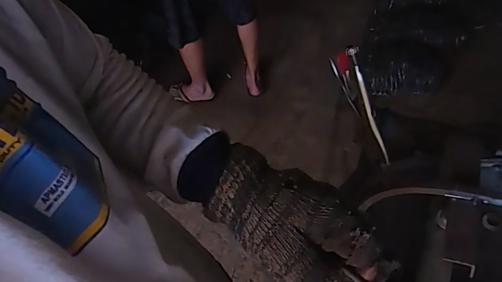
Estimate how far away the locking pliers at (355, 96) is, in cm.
45.1
